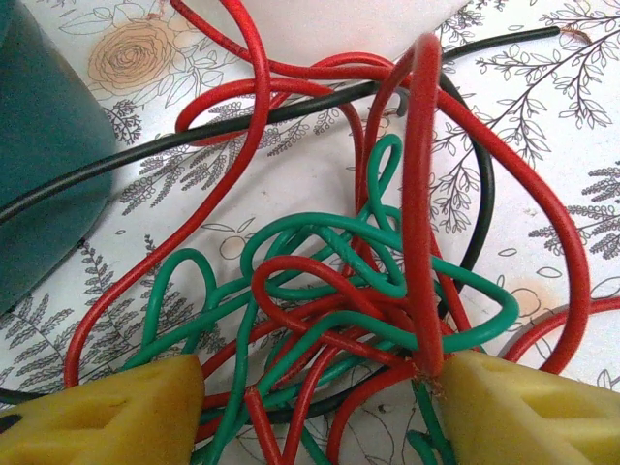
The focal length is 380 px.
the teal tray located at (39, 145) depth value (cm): 9.5
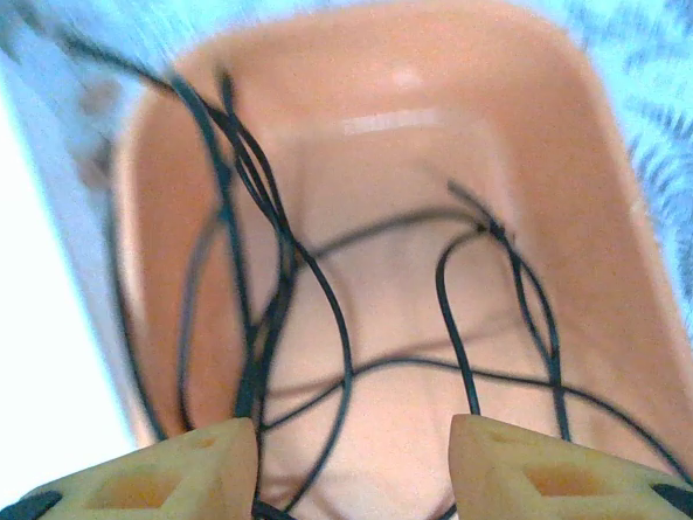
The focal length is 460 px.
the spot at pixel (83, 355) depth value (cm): 19.8
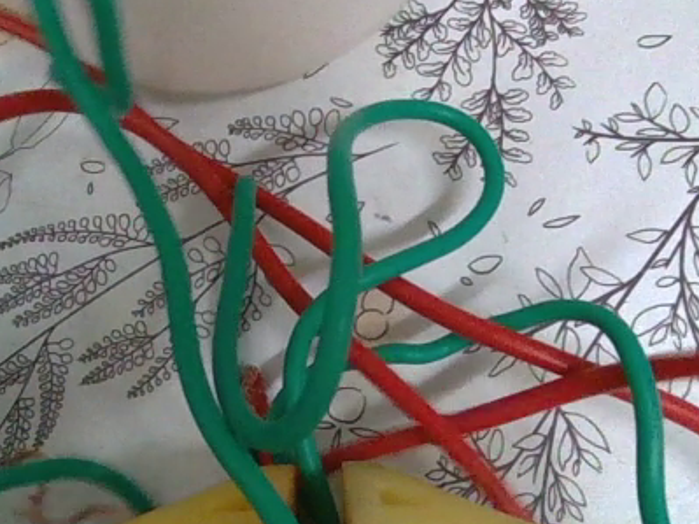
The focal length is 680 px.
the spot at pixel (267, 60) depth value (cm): 10.9
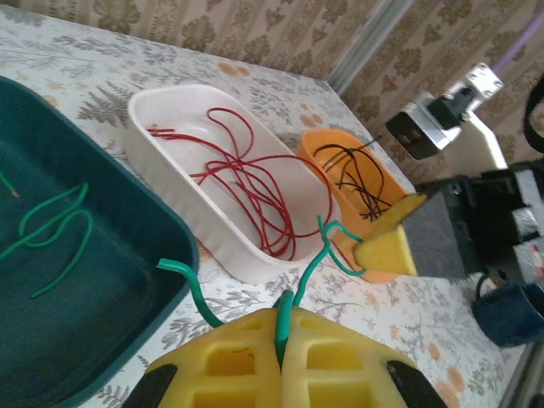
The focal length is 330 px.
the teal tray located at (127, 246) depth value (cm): 28.6
